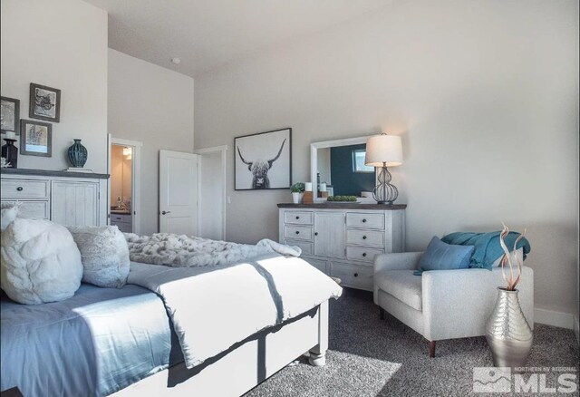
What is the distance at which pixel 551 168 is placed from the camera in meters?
2.75

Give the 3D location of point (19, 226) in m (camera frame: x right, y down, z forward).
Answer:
(-0.81, 0.08, 1.02)

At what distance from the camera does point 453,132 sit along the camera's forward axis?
3.25 metres

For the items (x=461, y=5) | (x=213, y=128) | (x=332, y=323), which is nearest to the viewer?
(x=332, y=323)

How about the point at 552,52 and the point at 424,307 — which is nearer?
the point at 424,307

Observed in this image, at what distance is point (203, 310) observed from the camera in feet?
4.36

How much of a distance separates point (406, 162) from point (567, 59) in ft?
4.90

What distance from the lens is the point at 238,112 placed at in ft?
16.9

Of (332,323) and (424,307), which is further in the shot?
(332,323)

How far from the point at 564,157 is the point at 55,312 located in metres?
3.41

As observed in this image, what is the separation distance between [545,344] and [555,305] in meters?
0.64

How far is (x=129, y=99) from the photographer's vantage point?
16.0ft

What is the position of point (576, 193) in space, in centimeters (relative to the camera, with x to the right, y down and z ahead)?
(219, -4, 258)

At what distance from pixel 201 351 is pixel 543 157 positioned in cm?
300

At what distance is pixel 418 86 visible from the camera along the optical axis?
347 centimetres

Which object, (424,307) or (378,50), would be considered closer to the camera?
(424,307)

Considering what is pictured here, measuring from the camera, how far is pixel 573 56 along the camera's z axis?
2.44 meters

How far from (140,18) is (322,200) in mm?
3016

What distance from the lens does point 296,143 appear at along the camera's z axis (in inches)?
175

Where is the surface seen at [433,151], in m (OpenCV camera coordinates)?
(1.43, -0.47, 3.37)

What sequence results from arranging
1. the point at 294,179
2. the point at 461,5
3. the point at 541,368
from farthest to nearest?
the point at 294,179 → the point at 461,5 → the point at 541,368

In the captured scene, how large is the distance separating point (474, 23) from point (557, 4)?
0.61 m

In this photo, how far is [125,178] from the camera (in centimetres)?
634
